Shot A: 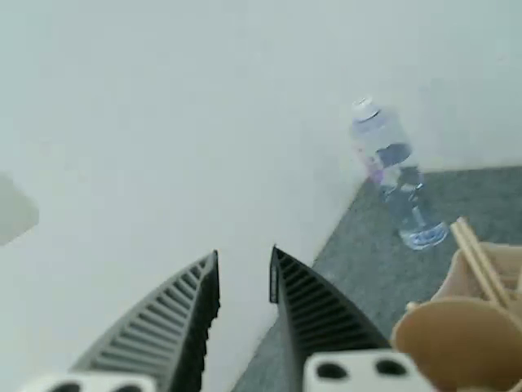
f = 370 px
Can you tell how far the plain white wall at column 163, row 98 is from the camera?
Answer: 50.4 centimetres
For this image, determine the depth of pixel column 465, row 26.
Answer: 50.1 centimetres
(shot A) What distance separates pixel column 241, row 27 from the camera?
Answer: 58.7 centimetres
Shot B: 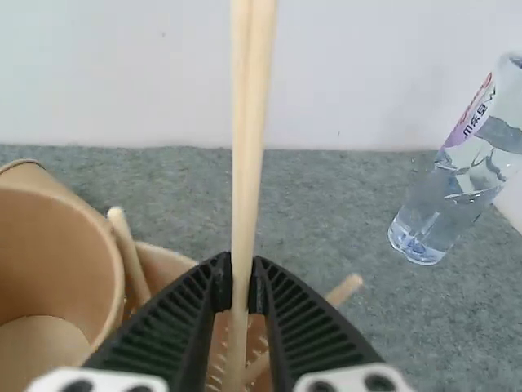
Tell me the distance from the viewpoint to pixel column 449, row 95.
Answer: 54.8 centimetres
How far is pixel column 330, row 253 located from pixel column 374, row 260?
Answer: 4.9 centimetres
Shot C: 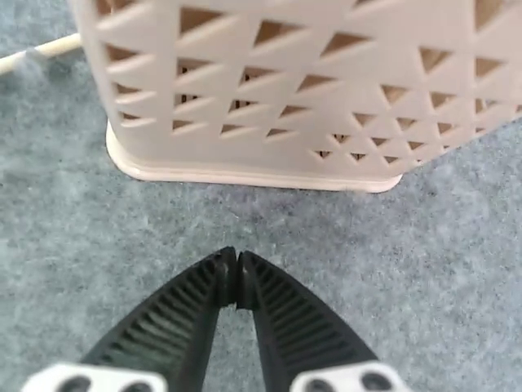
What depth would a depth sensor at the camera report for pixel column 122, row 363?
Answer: 7.8 centimetres
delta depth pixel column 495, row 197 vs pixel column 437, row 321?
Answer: 2.7 centimetres
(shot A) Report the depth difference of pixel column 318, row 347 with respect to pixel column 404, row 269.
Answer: -43.0 centimetres
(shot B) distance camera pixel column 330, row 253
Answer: 39.1 centimetres
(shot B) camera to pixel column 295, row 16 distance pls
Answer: 42.3 centimetres
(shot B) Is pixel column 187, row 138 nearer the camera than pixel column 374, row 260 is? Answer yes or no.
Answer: No
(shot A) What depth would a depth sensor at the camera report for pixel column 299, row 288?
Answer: 10.5 centimetres
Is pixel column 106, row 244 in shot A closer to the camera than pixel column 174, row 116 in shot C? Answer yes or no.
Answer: No
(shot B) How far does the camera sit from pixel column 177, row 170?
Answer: 44.6 centimetres
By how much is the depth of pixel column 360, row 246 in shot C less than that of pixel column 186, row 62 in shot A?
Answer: 35.4 centimetres
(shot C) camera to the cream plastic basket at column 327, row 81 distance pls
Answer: 9.6 centimetres
